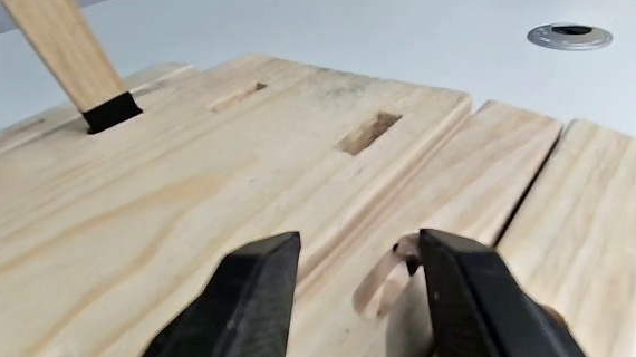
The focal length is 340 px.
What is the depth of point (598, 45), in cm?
25.9
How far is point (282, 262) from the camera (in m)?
0.086
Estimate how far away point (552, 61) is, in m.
0.247
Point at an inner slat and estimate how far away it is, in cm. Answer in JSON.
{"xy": [478, 156], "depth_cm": 13.8}
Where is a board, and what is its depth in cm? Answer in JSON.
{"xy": [210, 169], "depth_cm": 14.4}
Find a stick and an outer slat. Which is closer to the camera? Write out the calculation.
Stick: at (59, 22), depth ≈ 15.7 cm
Outer slat: at (599, 190), depth ≈ 12.1 cm
Compare the depths: 12.1 < 15.7
Answer: outer slat
